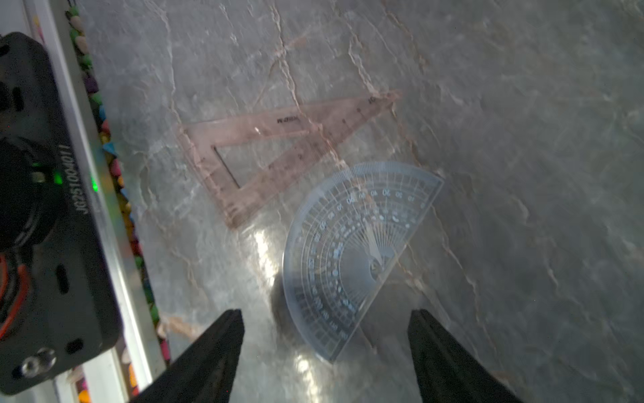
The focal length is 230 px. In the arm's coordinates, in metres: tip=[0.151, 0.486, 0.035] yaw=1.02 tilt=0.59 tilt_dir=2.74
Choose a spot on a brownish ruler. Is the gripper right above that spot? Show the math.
Brownish ruler: pixel (325, 123)
Spot straight below the gripper: (328, 307)
Gap right in the image ≈ -0.002 m
Gap up in the image ≈ 0.091 m
Image right, in the arm's axes = (cos(yaw), sin(yaw)) = (cos(1.02), sin(1.02)) = (0.523, 0.852)
Image up, in the arm's axes = (-sin(yaw), cos(yaw)) = (-0.852, 0.523)
Move = gap right × image right + gap up × image up = -0.002 × (0.523, 0.852) + 0.091 × (-0.852, 0.523) = (-0.079, 0.046) m
Goal = tip + move = (0.151, 0.486) + (-0.079, 0.046) = (0.072, 0.532) m
Distance to move = √((-0.079)² + 0.046²) = 0.091 m
Lined up (within 0.02 m)? 0.091 ≥ 0.02, so no
